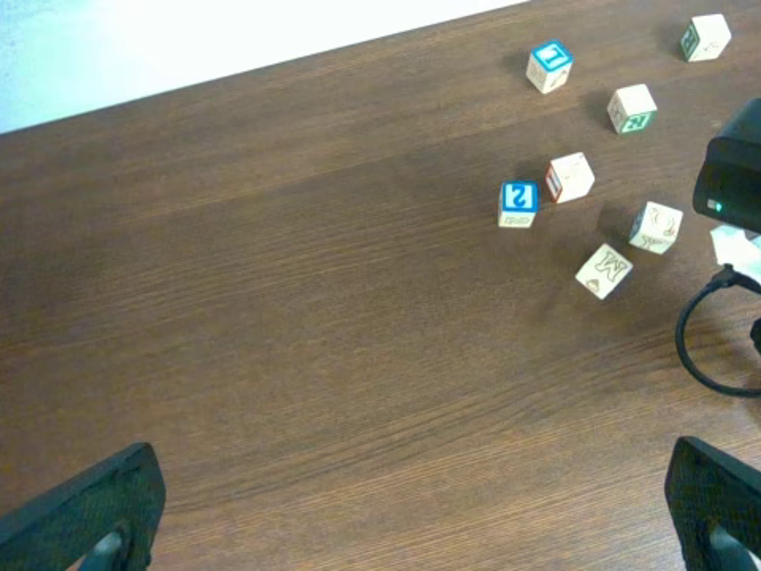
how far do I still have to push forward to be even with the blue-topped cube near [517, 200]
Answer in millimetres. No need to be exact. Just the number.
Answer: 364
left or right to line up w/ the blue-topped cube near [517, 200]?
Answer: right
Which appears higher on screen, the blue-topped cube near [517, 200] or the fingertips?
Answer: the blue-topped cube near [517, 200]
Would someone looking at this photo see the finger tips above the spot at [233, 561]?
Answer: yes
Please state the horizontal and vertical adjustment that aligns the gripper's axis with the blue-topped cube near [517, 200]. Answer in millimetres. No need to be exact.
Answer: 86 right / 58 down
